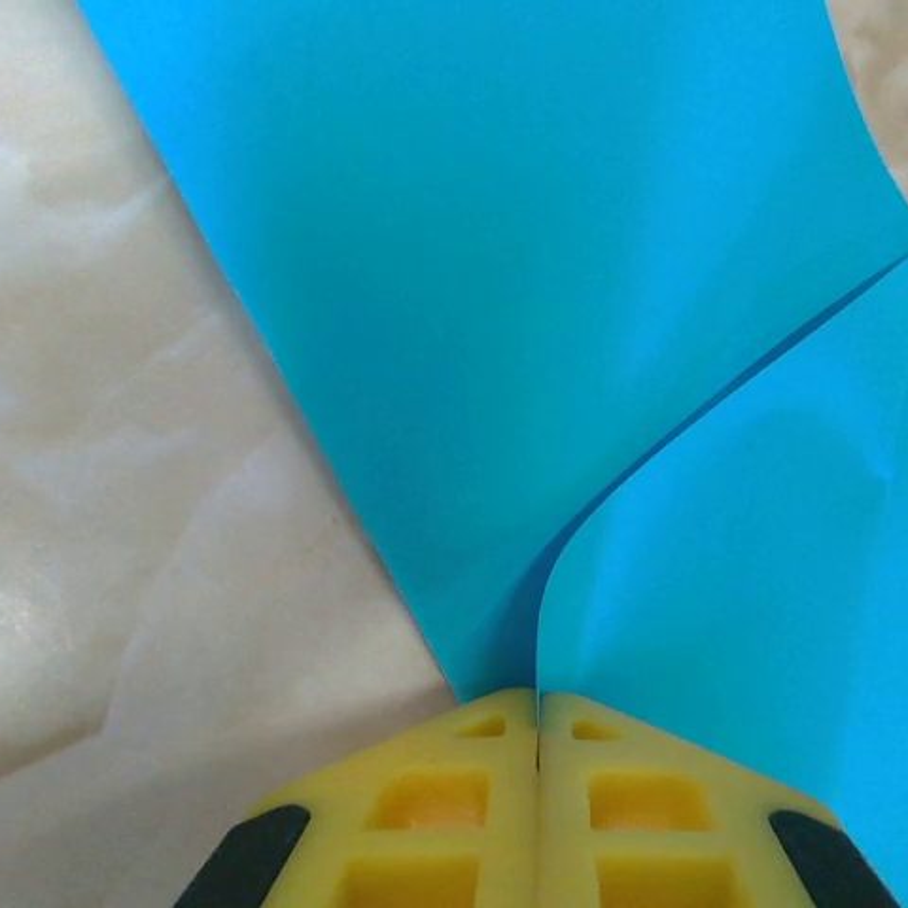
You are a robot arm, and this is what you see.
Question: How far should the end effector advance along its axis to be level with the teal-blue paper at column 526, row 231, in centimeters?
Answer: 2.6

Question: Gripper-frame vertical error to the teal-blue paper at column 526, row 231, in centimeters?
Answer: 5.7 up

